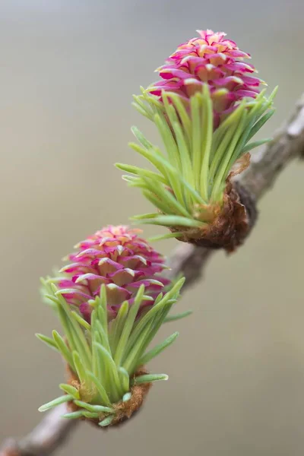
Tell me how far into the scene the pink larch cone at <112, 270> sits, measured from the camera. About 2.5 inches.
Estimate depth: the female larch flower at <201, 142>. About 2.4 inches.
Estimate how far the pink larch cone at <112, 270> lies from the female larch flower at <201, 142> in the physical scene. About 0.6 inches.
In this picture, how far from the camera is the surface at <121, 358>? About 2.5 inches.
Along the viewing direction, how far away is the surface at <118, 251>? About 2.5 inches.
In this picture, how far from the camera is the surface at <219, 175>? About 2.4 inches.
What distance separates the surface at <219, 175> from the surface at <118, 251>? About 0.5 inches.
